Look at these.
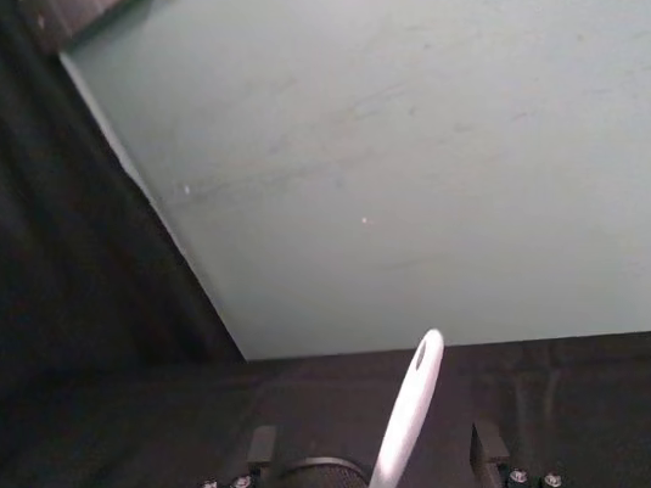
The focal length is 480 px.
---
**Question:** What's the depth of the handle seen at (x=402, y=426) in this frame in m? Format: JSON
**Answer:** {"answer_m": 0.167}

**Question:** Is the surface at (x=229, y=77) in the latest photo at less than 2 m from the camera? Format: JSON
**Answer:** {"answer": true}

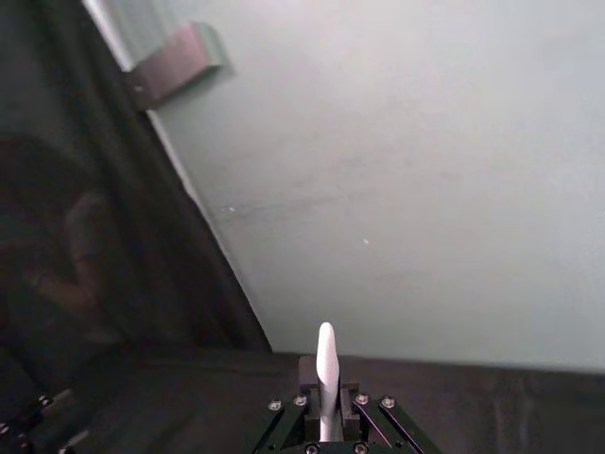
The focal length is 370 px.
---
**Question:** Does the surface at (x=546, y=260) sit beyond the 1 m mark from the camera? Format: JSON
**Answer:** {"answer": false}

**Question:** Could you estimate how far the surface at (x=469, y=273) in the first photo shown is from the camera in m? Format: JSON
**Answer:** {"answer_m": 0.747}

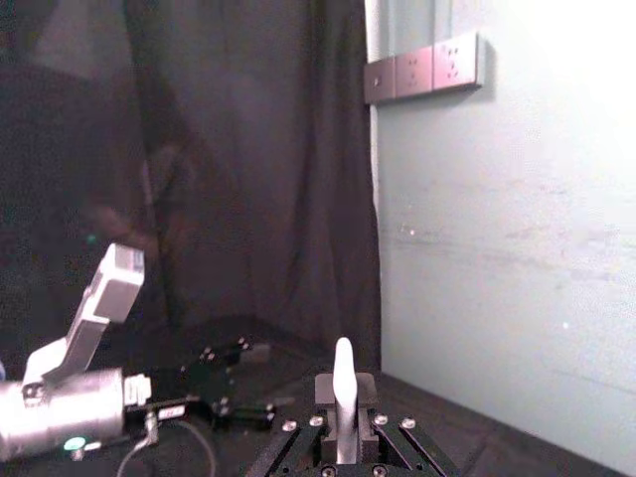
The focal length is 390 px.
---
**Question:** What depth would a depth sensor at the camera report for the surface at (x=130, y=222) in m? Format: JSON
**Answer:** {"answer_m": 0.739}

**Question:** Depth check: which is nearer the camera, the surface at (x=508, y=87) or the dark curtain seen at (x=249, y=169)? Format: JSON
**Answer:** {"answer": "surface at (x=508, y=87)"}

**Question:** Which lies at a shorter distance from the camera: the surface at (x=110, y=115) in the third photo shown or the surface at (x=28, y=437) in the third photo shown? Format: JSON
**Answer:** {"answer": "surface at (x=28, y=437) in the third photo shown"}

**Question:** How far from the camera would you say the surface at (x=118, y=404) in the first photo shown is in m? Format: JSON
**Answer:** {"answer_m": 0.616}

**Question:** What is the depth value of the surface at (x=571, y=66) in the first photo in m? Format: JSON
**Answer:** {"answer_m": 0.566}

